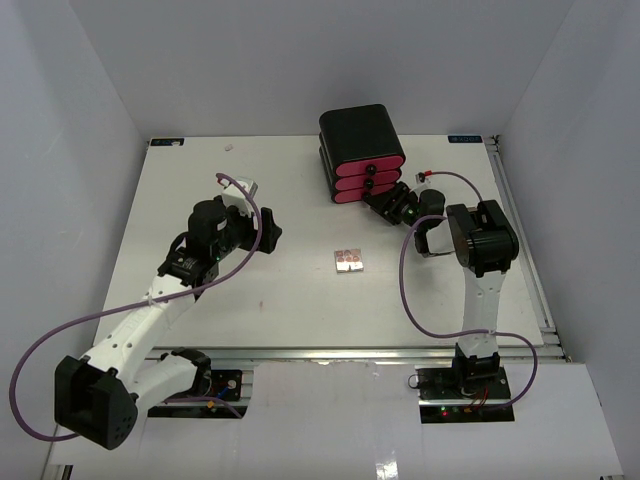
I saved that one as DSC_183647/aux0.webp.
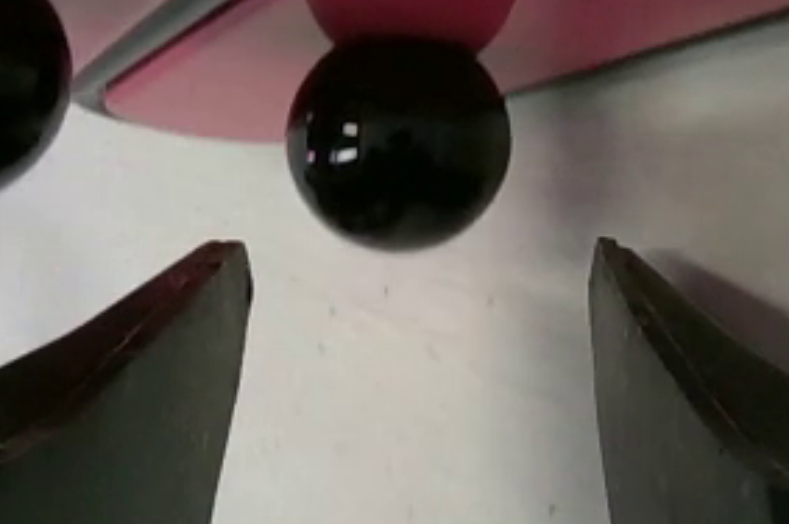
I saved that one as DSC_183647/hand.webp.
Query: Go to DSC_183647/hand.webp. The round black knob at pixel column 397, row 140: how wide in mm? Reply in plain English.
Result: It measures about 30 millimeters.
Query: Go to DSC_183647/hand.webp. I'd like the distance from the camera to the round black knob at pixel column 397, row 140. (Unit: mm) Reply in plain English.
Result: Depth: 138 millimeters.
